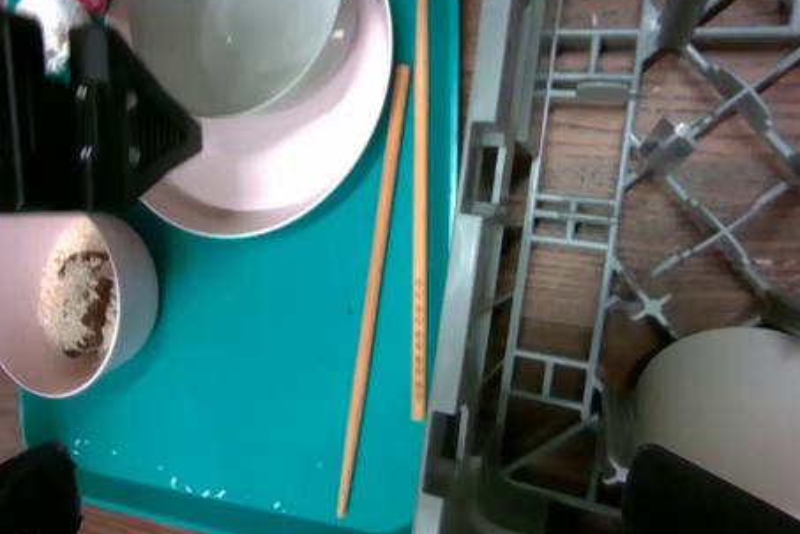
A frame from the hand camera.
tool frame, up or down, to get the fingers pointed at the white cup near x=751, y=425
Down
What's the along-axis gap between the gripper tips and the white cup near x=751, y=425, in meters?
0.066 meters
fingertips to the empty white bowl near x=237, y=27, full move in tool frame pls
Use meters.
0.065 meters left, 0.058 meters up, 0.279 meters forward
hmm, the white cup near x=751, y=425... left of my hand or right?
Right
